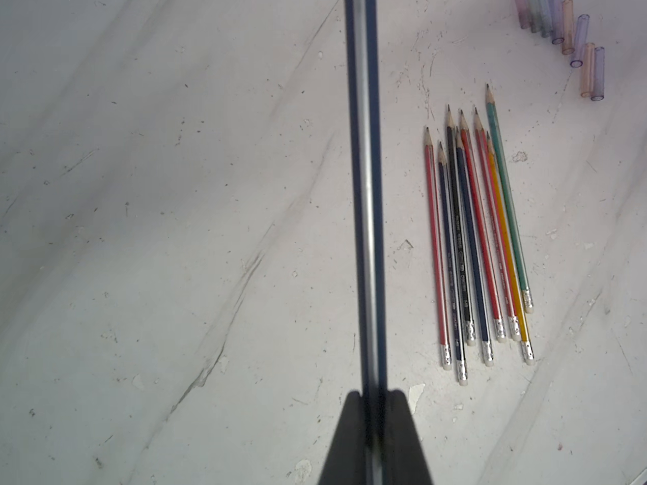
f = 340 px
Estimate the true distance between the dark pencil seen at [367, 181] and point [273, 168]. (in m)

0.203

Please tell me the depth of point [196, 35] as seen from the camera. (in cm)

27.4

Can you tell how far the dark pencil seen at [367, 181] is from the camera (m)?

0.080

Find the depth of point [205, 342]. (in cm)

27.1

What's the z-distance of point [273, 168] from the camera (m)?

0.273

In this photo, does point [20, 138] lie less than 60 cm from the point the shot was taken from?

yes

